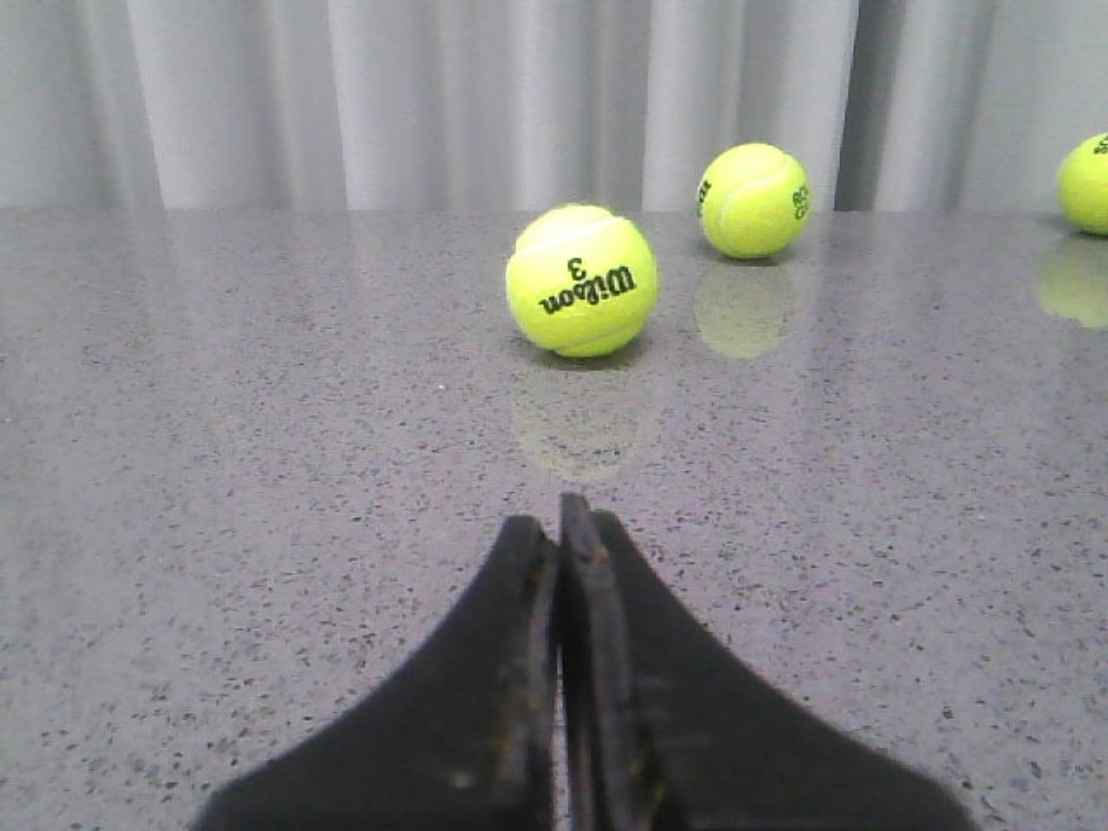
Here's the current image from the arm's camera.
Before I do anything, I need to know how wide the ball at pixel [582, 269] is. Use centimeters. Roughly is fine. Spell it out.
Seven centimetres
